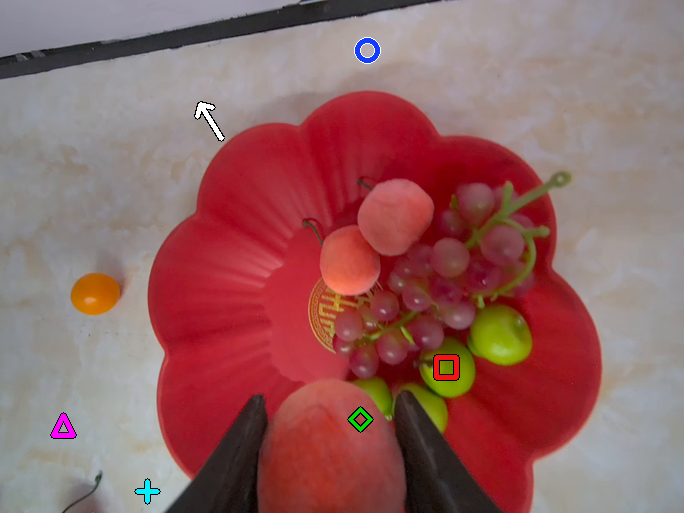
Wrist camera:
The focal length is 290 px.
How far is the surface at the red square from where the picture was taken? 6.6 inches
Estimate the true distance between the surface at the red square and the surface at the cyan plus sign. 9.9 inches
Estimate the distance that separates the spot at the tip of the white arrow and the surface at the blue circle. 6.2 inches
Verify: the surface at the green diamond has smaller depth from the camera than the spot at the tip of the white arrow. Yes
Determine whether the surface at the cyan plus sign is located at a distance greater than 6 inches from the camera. Yes
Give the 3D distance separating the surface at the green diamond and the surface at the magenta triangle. 12.5 inches
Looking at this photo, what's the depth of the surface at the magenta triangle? 9.9 inches
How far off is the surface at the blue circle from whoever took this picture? 9.1 inches
